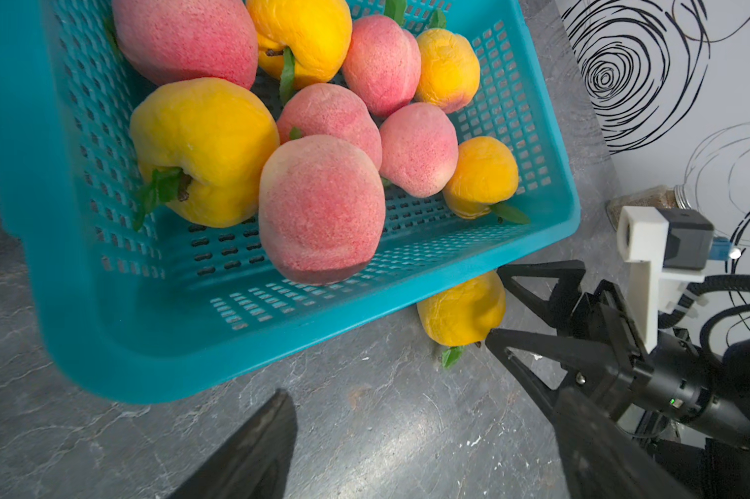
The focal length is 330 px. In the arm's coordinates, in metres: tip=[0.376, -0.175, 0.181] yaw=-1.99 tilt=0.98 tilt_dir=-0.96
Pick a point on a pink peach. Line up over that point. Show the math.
Pink peach: pixel (419, 135)
Going straight down, the gripper lands at: (269, 365)
Error right in the image ≈ 0.070 m
Error up in the image ≈ 0.159 m
Image right, in the arm's axes = (cos(yaw), sin(yaw)) = (cos(-1.99), sin(-1.99)) = (-0.407, -0.913)
Image up, in the arm's axes = (-sin(yaw), cos(yaw)) = (0.913, -0.407)
Move = error right * image right + error up * image up = 0.070 * (-0.407, -0.913) + 0.159 * (0.913, -0.407) = (0.117, -0.129) m
Goal = tip + move = (0.376, -0.175) + (0.117, -0.129) = (0.493, -0.304) m
Distance to move = sqrt(0.117^2 + (-0.129)^2) = 0.174 m
Lined up to begin with (within 0.02 m)? 0.174 >= 0.02, so no
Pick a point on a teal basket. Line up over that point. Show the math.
Teal basket: pixel (60, 92)
Going straight down, the gripper lands at: (269, 365)
Error right in the image ≈ -0.109 m
Error up in the image ≈ 0.096 m
Image right, in the arm's axes = (cos(yaw), sin(yaw)) = (cos(-1.99), sin(-1.99)) = (-0.407, -0.913)
Image up, in the arm's axes = (-sin(yaw), cos(yaw)) = (0.913, -0.407)
Move = error right * image right + error up * image up = -0.109 * (-0.407, -0.913) + 0.096 * (0.913, -0.407) = (0.132, 0.060) m
Goal = tip + move = (0.376, -0.175) + (0.132, 0.060) = (0.508, -0.115) m
Distance to move = sqrt(0.132^2 + 0.060^2) = 0.145 m
Lined up to begin with (within 0.02 m)? 0.145 >= 0.02, so no
